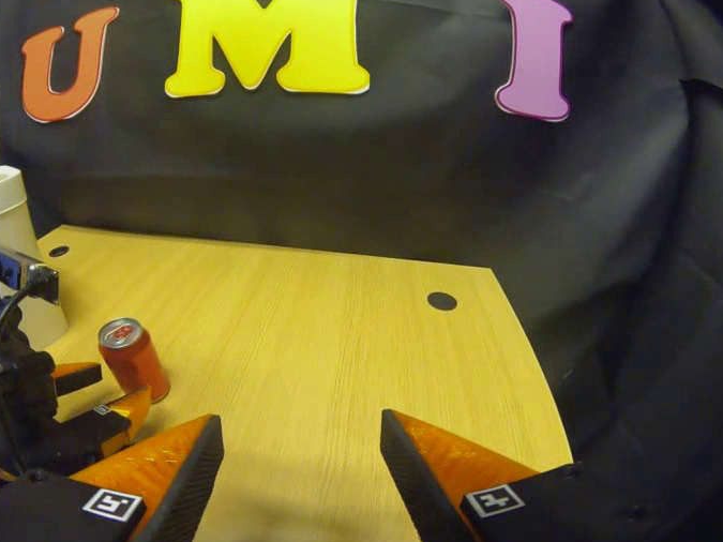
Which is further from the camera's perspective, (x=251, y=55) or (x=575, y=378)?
(x=575, y=378)

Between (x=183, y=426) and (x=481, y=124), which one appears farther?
(x=481, y=124)

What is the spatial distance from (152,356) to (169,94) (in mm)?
497

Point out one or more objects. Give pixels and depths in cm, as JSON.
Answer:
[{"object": "table", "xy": [312, 332], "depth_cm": 48.4}, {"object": "can", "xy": [134, 359], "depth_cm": 28.0}]

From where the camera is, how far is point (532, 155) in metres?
0.528

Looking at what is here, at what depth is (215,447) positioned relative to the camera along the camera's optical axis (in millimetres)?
123

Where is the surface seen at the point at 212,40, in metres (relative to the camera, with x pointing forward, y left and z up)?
(0.409, 0.225, 0.441)

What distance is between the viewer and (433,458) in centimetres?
10.7

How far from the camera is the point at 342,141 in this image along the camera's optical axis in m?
0.527

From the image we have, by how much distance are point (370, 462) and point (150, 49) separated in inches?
30.94

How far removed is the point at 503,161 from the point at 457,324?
1.059 feet

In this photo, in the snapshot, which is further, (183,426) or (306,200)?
(306,200)

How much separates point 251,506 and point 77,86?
0.848 meters

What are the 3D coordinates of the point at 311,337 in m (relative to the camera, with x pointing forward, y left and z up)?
(0.475, 0.069, -0.108)

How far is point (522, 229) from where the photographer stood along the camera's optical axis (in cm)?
62.3

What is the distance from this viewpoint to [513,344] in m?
0.497

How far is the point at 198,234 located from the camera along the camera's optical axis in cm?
64.3

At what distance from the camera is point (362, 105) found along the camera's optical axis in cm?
48.9
